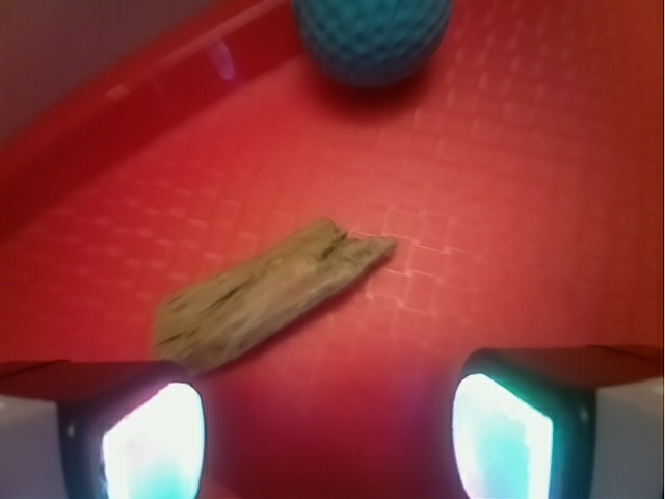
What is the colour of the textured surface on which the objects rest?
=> It is red.
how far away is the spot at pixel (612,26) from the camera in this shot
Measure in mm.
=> 101
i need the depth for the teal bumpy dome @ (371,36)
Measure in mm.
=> 80
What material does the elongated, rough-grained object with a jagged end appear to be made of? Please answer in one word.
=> Wood
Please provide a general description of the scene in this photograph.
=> A weathered piece of wood lies on a red surface with a woven texture, and a dimpled ball is partly visible at the top edge. A raised rim runs across the upper left. Two gripper fingers with brightly glowing tips appear at the lower corners.
